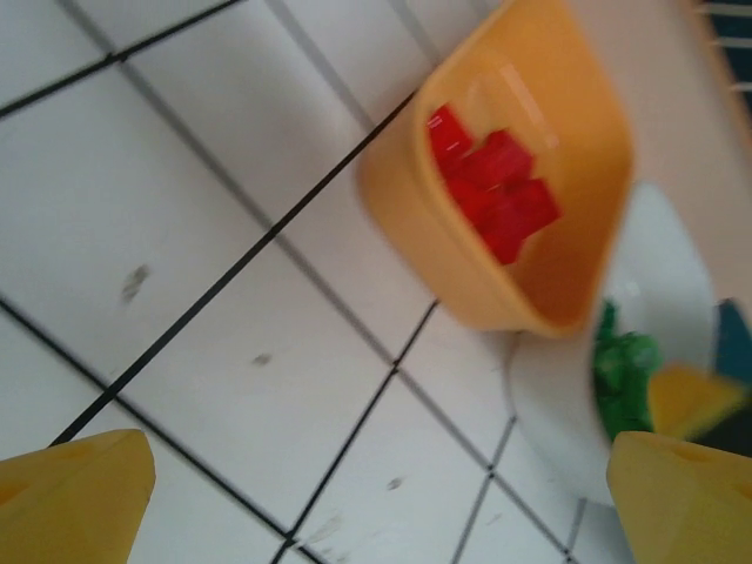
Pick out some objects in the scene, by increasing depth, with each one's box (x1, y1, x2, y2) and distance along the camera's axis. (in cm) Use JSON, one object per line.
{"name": "red cube", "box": [448, 179, 497, 229], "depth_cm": 28.8}
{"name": "red cube", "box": [428, 105, 474, 169], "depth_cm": 29.0}
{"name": "red cube", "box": [506, 179, 562, 239], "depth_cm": 32.5}
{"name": "red cube", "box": [458, 130, 533, 189], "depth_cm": 33.0}
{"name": "green plastic object", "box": [592, 300, 662, 441], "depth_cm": 34.9}
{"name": "orange plastic container", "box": [360, 0, 632, 337], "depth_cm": 37.3}
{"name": "white bowl", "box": [510, 183, 716, 505], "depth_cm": 43.2}

